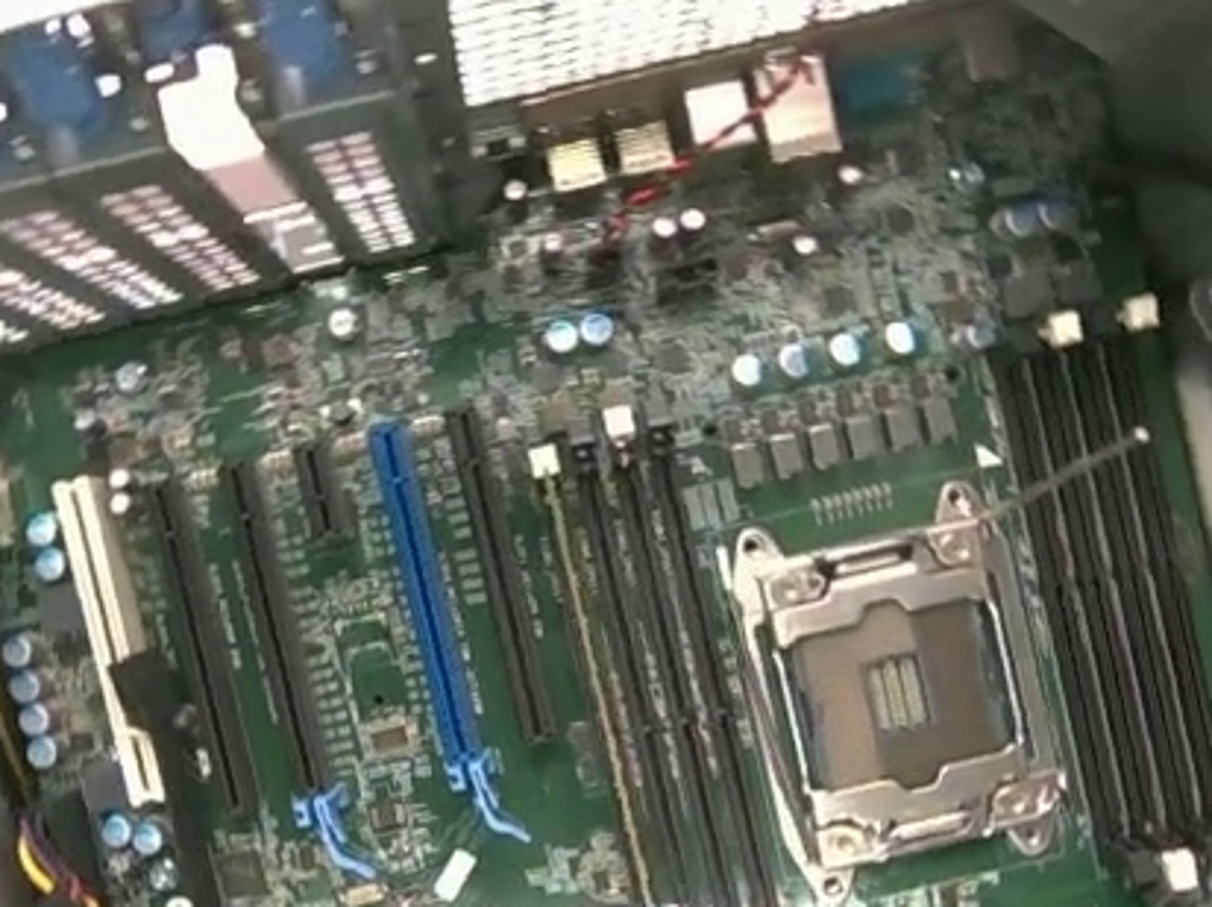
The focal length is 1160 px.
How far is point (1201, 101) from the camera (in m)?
0.272
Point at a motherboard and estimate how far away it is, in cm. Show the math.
Location: (714, 550)
Endpoints: (73, 798), (1207, 574)
Size in pixels = √((1207 − 73)² + (798 − 574)²) = 1156 px
Real size ≈ 31.4 cm
Distance = focal length × real size / size in pixels = 1160 × 31.4 / 1156 = 31.5 cm
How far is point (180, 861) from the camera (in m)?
0.305
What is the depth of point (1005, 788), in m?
0.309
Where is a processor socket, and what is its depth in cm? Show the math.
Location: (890, 670)
Endpoints: (860, 544), (932, 847)
Size in pixels = √((932 − 860)² + (847 − 544)²) = 311 px
Real size ≈ 8.3 cm
Distance = focal length × real size / size in pixels = 1160 × 8.3 / 311 = 31.0 cm
